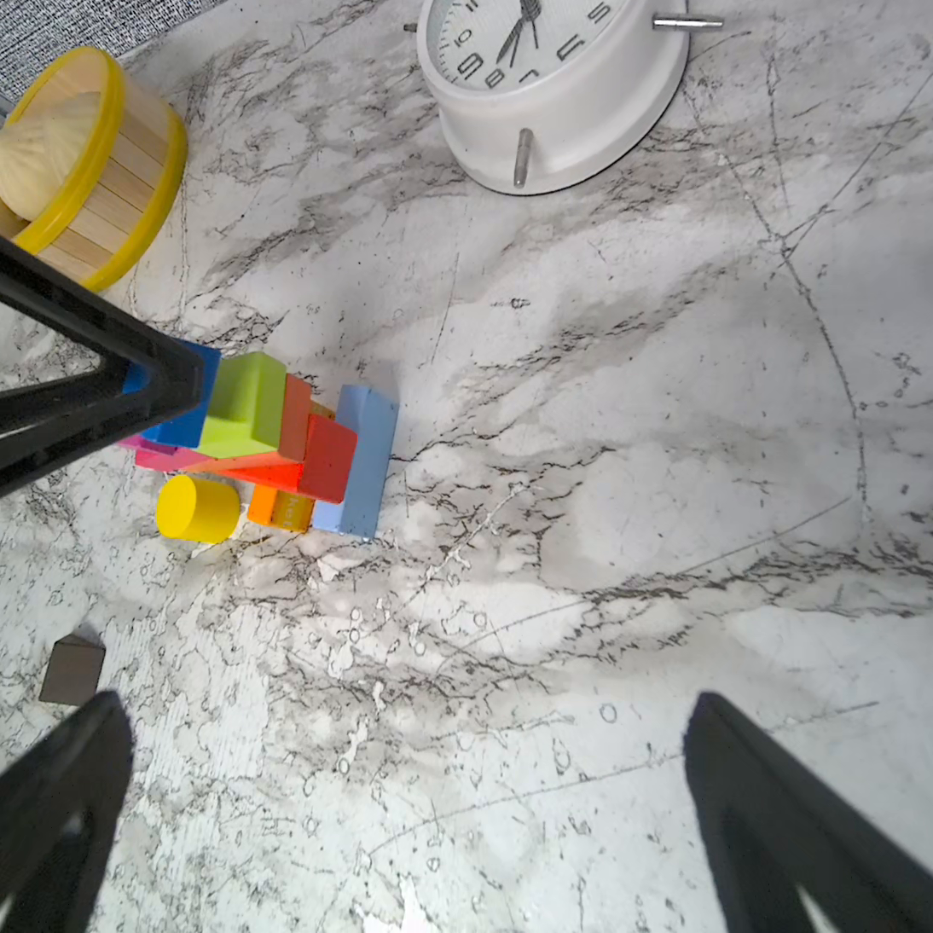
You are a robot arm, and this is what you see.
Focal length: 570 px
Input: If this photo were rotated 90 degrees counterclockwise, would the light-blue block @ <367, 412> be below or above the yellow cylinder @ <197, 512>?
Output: Above
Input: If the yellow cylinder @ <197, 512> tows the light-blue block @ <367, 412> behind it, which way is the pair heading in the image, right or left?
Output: Left
